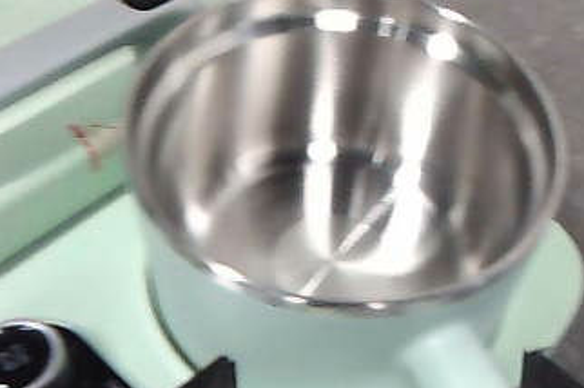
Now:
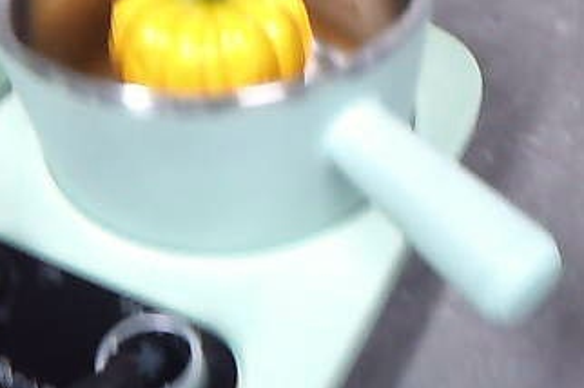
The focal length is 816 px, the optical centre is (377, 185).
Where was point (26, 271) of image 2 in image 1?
[97, 377]
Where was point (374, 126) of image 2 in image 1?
[457, 357]
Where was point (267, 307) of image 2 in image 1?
out of view
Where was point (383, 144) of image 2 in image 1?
[461, 380]
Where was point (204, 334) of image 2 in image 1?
out of view
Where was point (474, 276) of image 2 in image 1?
out of view
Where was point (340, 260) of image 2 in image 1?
out of view
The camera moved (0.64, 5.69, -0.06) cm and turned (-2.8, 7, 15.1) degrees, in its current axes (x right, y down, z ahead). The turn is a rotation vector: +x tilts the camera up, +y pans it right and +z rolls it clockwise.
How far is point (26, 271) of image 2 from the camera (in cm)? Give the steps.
In image 1: (97, 377)
Lens distortion: small
Corrected for the turn = (97, 377) rotated by (2.8, -7, -15.1) degrees = (44, 425)
Shift in y = 425 - 271 = 154 px
Pixels from centre = 425 - 185 = 240 px
Depth = (focal length · move down - pixels from centre · move ahead) / shift = (816 · 5.69 - 240 · (-0.06)) / 154 = (4643.04 - (-14.4)) / 154 = 4657.44 / 154 = 30.2 cm
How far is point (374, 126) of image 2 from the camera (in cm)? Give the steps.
In image 1: (457, 357)
Lens distortion: small
Corrected for the turn = (457, 357) rotated by (2.8, -7, -15.1) degrees = (394, 302)
Shift in y = 302 - 126 = 176 px
Pixels from centre = 302 - 185 = 117 px
Depth = (focal length · move down - pixels from centre · move ahead) / shift = (816 · 5.69 - 117 · (-0.06)) / 176 = (4643.04 - (-7.02)) / 176 = 4650.06 / 176 = 26.4 cm
